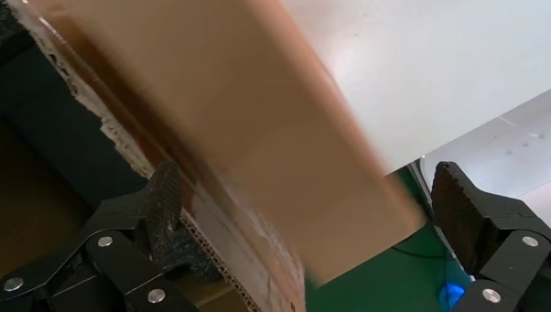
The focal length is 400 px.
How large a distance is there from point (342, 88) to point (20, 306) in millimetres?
370

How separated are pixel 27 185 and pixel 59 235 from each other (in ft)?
0.231

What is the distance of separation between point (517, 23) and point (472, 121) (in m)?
0.109

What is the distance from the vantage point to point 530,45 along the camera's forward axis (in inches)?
16.33

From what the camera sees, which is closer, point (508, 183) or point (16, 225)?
point (16, 225)

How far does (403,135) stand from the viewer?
45.1cm

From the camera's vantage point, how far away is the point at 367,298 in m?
1.105

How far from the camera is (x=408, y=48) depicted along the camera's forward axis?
40.4 centimetres

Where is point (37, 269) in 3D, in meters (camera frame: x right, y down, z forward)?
(-0.059, 0.028, 0.098)

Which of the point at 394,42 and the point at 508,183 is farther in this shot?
the point at 508,183

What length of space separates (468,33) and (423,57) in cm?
5.0

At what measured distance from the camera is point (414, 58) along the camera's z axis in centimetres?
40.9

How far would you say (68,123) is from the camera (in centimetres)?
42.4

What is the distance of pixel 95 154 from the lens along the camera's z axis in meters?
0.446

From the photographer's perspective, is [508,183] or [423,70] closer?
[423,70]

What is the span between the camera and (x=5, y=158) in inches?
16.87

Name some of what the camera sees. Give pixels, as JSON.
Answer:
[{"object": "small cardboard box", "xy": [253, 110]}]

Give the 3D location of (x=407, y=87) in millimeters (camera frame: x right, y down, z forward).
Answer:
(141, -73, 423)
